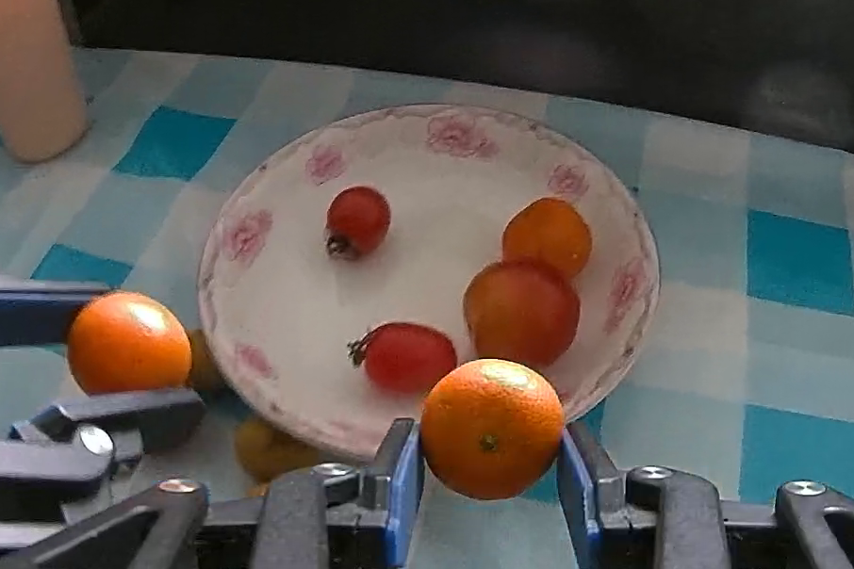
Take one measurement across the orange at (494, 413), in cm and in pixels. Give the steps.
Physical size ≈ 2.8 cm
Endpoints: (469, 496), (510, 362)
Size in pixels = √((510 − 469)² + (496 − 362)²) = 140 px
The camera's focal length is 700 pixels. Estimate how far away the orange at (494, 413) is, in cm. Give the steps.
Distance = focal length × physical size / size in pixels = 700 × 2.8 / 140 = 14.0 cm
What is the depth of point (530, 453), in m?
0.133
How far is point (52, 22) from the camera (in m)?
0.304
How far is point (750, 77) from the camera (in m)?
0.336
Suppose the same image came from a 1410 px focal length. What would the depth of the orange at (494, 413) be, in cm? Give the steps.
Distance = focal length × physical size / size in pixels = 1410 × 2.8 / 140 = 28.2 cm
